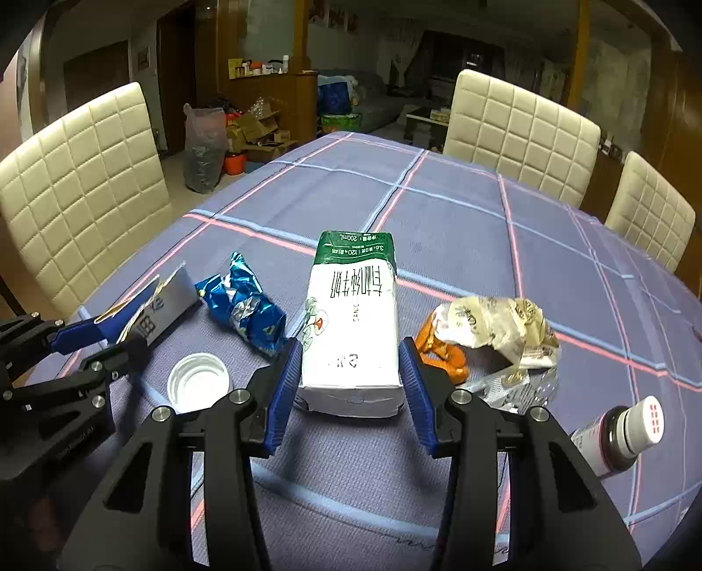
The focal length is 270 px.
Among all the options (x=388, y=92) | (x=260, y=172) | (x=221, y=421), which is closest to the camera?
(x=221, y=421)

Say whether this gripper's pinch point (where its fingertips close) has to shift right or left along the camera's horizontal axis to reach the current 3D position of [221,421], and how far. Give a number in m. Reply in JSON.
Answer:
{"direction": "left", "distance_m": 0.037}

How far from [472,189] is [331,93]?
2524mm

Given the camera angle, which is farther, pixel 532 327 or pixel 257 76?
pixel 257 76

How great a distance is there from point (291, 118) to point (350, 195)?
2.11m

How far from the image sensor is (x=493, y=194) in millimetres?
357

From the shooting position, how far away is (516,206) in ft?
1.11

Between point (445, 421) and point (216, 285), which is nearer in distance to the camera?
point (445, 421)

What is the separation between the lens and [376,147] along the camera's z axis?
45.1 cm

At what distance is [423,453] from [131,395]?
0.18 meters

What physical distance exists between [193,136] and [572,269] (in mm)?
2351

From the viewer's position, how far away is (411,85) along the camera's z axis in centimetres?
453.0

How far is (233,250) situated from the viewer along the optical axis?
225mm

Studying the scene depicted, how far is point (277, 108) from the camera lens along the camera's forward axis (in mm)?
1898

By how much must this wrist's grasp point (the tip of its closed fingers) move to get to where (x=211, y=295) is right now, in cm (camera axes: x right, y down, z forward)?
(-8.6, -2.7, 2.1)

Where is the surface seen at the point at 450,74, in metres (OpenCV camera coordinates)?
(2.105, -4.339, 4.144)

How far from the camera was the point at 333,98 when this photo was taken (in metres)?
2.21

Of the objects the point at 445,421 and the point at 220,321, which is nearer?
the point at 445,421

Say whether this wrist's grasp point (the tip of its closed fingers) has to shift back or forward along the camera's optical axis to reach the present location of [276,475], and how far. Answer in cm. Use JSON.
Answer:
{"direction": "back", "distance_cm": 2.2}

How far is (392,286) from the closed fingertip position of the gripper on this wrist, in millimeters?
41

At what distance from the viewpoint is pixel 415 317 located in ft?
0.61

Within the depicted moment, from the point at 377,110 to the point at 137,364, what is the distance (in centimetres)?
383.0

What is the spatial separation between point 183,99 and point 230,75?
1.07 metres

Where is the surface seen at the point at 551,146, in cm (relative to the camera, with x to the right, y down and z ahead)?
(48.1, -32.3, 45.2)

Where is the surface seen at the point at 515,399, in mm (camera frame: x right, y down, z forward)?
(90, 64, 117)

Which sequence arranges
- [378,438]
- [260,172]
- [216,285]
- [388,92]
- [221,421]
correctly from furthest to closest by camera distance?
[388,92], [260,172], [216,285], [378,438], [221,421]

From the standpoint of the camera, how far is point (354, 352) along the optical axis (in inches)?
4.56
